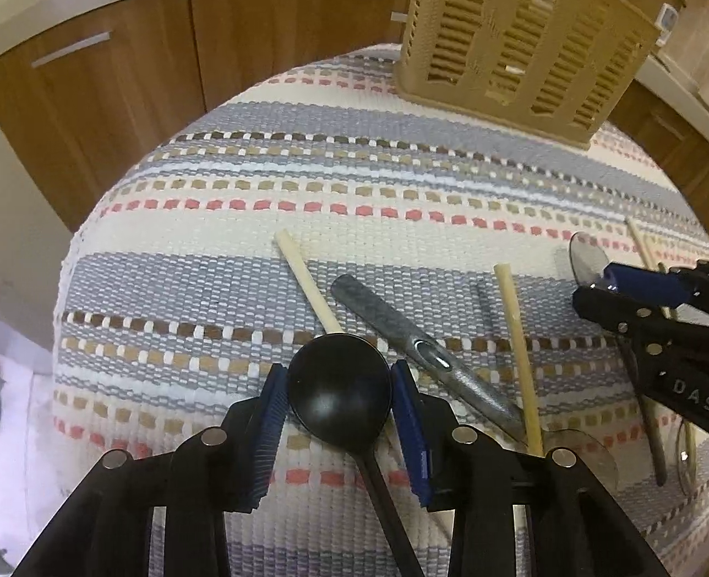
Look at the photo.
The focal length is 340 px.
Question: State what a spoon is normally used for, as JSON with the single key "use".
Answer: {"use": "scooping, stirring or eating food"}

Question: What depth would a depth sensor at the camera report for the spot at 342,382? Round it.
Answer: 11 cm

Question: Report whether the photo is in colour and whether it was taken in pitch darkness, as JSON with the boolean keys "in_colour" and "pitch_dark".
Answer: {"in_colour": true, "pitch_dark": false}

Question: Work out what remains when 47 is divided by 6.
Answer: The remainder is 5.

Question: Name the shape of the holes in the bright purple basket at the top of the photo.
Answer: The basket is tan, not purple; its holes are slots.

